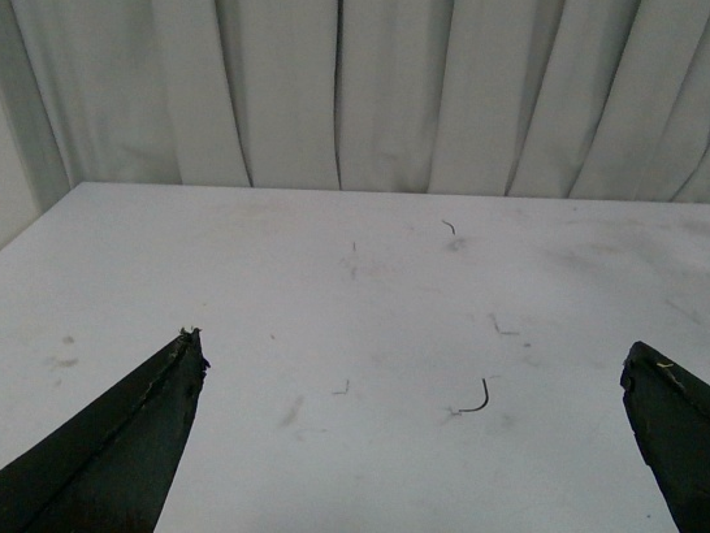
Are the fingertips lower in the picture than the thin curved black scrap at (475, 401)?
No.
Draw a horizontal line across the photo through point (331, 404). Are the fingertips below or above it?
The fingertips appear above point (331, 404) in the photo.
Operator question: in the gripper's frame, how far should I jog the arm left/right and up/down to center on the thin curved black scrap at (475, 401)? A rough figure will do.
Shift 0.08 meters right and 0.26 meters down.
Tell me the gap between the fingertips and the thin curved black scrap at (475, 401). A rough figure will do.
It's 0.34 meters.
